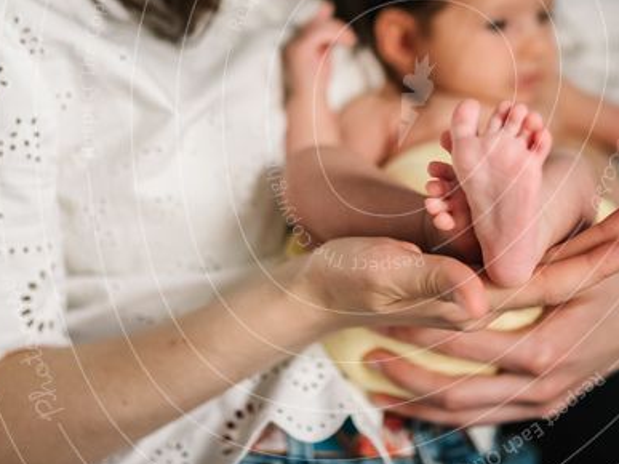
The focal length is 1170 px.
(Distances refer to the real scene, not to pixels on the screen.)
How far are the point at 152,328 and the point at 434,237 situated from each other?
0.48ft

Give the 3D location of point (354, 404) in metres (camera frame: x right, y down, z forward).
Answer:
(0.02, 0.08, 0.59)

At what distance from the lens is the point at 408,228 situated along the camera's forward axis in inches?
21.9

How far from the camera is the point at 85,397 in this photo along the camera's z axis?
1.85 feet

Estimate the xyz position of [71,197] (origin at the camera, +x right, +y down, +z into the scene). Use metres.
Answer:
(-0.12, -0.02, 0.59)

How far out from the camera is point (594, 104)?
2.28ft

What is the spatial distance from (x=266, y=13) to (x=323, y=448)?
0.23 metres

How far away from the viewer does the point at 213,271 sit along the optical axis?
2.01 feet

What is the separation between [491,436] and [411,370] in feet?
0.22

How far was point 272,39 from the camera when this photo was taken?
63cm

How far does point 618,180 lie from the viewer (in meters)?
0.66

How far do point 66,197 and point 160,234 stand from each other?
50mm

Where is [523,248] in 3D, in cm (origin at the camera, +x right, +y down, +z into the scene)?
(9, 1, 51)

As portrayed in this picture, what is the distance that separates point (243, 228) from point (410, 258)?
0.42 ft

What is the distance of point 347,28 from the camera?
0.64 meters

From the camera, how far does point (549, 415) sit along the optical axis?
2.04 ft

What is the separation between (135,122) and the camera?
1.97 ft

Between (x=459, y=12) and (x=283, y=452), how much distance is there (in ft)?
0.82
